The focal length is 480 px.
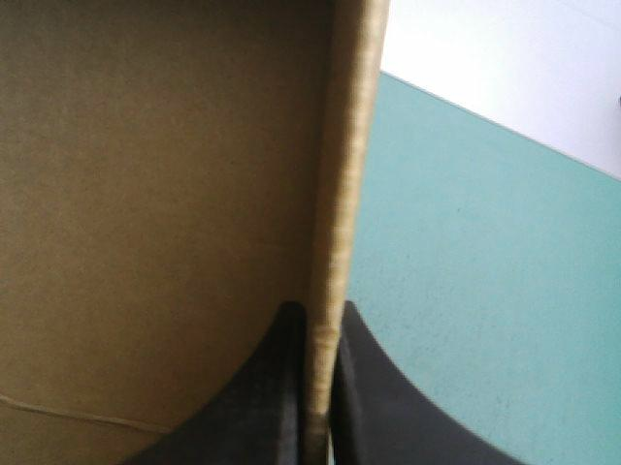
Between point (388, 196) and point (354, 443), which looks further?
point (388, 196)

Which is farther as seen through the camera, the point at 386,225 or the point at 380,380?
the point at 386,225

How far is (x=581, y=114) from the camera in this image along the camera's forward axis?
65.8cm

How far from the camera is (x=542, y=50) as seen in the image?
2.246 feet

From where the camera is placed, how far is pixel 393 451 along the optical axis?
61mm

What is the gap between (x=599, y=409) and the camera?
0.482 meters

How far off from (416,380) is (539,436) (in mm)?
131

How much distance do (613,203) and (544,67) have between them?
209mm

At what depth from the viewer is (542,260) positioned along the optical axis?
0.535 m

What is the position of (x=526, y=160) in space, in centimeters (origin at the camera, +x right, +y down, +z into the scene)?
(26.4, -6.0, 58.9)

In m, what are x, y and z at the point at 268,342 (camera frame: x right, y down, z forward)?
(-0.008, 0.027, 0.096)

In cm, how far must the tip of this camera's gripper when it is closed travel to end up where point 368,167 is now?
39.9

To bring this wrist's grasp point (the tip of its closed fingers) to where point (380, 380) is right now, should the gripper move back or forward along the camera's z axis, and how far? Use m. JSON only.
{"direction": "back", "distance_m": 0.040}

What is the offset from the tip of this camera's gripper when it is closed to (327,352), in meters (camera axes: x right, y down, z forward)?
(0.002, -0.005, -0.032)

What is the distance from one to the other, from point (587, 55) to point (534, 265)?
1.260 feet

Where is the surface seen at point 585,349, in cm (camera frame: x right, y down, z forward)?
(28.8, 14.6, 50.6)

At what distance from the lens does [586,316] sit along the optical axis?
523 millimetres

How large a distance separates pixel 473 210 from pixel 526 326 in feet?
0.431

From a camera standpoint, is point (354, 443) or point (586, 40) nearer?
point (354, 443)

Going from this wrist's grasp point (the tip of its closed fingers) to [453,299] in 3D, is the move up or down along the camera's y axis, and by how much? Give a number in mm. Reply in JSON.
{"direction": "down", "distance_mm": 58}

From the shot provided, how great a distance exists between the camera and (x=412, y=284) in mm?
470

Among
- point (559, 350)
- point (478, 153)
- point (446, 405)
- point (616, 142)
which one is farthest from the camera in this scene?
point (616, 142)

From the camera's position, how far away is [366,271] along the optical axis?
45.8 cm

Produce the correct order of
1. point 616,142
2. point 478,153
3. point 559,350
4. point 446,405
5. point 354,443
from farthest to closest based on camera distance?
point 616,142 > point 478,153 > point 559,350 > point 446,405 > point 354,443

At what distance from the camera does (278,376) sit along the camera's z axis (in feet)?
0.274

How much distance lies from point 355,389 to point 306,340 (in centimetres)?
2.0
